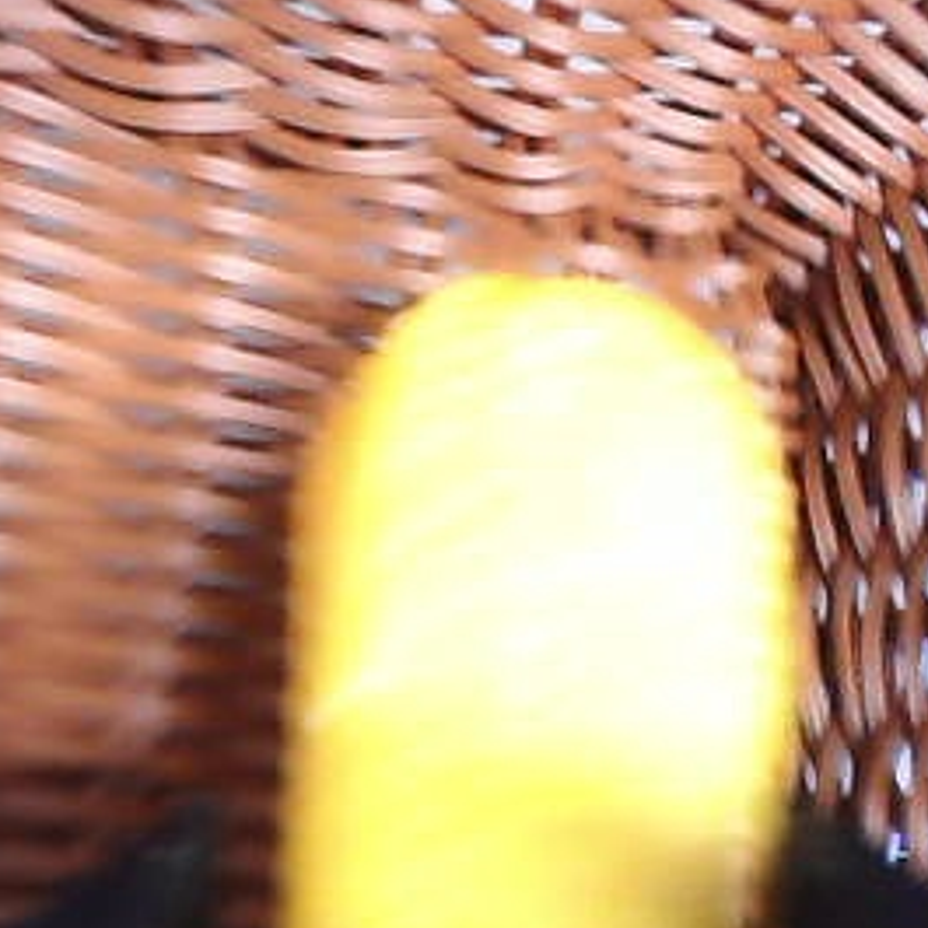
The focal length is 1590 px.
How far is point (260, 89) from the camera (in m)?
0.171
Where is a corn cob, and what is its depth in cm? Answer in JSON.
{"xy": [523, 772], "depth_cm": 11.8}
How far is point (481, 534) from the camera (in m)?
0.122
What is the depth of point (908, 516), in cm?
18.2
